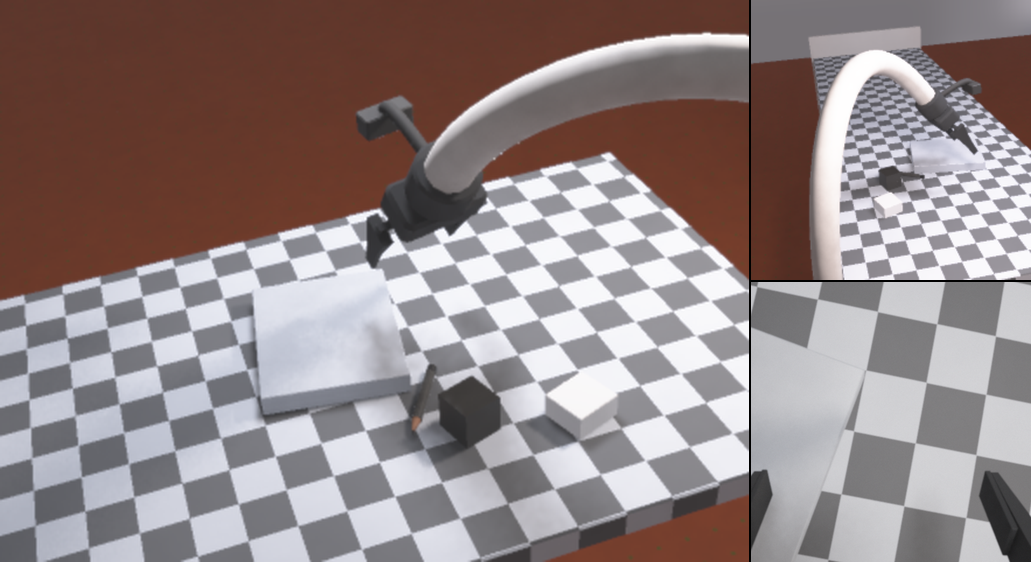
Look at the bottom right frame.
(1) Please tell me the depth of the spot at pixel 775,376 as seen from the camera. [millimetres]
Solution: Approx. 196 millimetres.
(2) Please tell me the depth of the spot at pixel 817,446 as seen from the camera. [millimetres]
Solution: Approx. 196 millimetres.
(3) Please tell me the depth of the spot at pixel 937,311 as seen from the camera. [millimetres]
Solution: Approx. 234 millimetres.
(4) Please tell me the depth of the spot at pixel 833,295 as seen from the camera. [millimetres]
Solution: Approx. 227 millimetres.
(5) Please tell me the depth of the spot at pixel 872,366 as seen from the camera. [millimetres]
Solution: Approx. 226 millimetres.
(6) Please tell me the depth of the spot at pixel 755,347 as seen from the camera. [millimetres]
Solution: Approx. 196 millimetres.
